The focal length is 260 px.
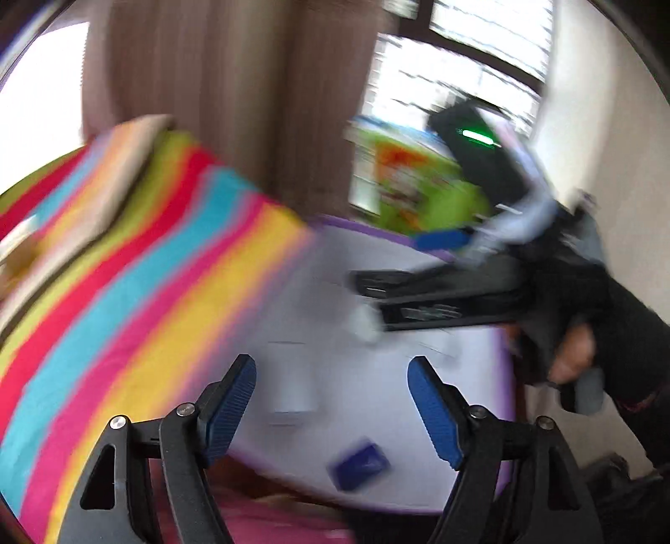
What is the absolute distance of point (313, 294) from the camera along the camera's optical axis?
1.235 feet

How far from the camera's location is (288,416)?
0.806 feet

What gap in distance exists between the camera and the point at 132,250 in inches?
9.78

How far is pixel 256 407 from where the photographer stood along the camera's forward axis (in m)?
0.243

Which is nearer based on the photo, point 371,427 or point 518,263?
point 518,263

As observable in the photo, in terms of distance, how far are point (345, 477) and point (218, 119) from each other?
2.487ft

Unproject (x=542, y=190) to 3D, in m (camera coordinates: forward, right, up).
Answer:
(0.067, 0.078, 0.035)

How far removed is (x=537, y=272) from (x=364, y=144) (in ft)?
1.602

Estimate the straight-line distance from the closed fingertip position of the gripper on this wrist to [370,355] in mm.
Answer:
205

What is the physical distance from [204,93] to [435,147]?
0.567 m

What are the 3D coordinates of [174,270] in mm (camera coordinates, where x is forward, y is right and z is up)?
(239, -167, 17)

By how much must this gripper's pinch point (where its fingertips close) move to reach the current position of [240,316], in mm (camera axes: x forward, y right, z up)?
(87, -80, 9)

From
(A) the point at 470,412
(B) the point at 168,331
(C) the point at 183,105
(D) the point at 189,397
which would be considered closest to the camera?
(A) the point at 470,412

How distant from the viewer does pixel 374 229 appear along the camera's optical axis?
14.24 inches

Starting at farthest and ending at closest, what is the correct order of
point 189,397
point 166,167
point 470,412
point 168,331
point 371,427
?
1. point 166,167
2. point 371,427
3. point 168,331
4. point 189,397
5. point 470,412

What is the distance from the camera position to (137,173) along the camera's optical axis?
28.9 centimetres

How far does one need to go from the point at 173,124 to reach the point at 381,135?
1.327ft

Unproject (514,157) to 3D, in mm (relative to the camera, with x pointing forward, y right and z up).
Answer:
(71, 69, 49)

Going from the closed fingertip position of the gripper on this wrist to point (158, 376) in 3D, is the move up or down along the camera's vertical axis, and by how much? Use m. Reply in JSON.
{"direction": "down", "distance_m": 0.035}

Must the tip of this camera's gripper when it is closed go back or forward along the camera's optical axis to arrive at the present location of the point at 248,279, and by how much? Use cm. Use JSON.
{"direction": "forward", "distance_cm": 12.0}

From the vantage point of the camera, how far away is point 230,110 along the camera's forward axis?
1.762 ft

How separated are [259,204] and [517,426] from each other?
1.134ft

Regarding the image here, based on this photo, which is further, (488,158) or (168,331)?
(168,331)

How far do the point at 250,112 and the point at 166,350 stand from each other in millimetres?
732

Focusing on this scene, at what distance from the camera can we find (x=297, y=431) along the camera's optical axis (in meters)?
0.237

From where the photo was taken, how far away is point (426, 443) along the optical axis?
245mm
